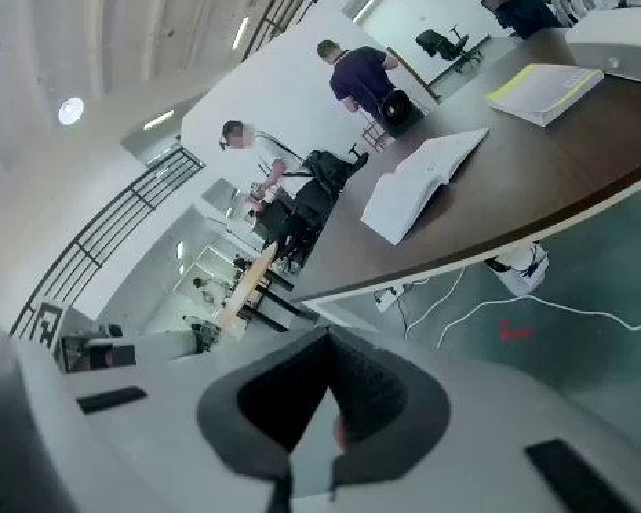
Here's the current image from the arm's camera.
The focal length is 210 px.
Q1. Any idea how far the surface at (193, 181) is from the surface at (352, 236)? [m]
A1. 4.48

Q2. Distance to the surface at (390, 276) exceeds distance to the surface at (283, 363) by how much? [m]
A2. 0.35

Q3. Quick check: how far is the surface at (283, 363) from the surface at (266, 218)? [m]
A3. 3.68

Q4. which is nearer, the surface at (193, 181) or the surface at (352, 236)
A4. surface at (352, 236)

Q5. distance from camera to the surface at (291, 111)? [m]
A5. 2.69

